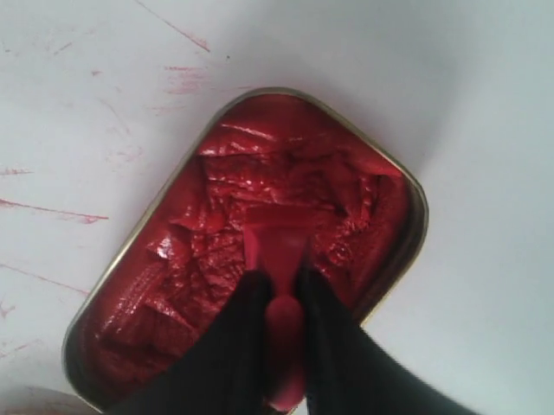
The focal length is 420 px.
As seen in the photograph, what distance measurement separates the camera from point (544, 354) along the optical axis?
18.4 centimetres

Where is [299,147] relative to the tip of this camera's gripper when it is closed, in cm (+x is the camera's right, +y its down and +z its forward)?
(0.6, -4.4, 0.8)

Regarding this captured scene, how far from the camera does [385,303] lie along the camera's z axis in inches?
6.85

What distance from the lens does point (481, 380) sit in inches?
7.27

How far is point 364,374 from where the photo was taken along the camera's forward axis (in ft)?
0.228

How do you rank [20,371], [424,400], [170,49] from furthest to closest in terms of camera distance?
[20,371]
[170,49]
[424,400]

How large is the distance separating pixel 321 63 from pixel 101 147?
8.5 cm

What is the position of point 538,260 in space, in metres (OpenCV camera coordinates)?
(0.106, 0.029, 0.174)

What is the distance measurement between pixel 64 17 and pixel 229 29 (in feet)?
0.182

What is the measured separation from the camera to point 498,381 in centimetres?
18.5

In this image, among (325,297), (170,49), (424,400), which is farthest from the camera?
(170,49)

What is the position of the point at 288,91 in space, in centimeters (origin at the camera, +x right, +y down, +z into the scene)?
(0.5, -3.5, 15.4)

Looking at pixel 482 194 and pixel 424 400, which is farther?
pixel 482 194

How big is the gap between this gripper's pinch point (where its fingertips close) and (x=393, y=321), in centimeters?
7.7

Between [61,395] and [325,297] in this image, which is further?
[61,395]

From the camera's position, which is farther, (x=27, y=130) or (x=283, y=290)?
(x=27, y=130)

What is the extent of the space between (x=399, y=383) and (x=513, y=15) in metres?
0.142

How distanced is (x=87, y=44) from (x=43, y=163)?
45mm

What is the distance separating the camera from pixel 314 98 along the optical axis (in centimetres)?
15.2

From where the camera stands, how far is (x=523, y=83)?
0.158 m

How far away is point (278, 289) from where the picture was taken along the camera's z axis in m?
0.103

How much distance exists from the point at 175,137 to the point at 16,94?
0.056 metres

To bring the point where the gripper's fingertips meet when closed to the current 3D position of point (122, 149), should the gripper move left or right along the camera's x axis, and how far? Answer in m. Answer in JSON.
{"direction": "left", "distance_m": 0.057}

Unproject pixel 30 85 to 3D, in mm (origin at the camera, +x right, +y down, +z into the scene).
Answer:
(-85, -36, 149)

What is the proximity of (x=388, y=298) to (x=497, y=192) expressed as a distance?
0.059m

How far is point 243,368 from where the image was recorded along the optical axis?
7.2cm

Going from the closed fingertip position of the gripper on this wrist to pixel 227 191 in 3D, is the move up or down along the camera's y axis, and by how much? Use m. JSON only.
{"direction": "up", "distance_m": 0.031}
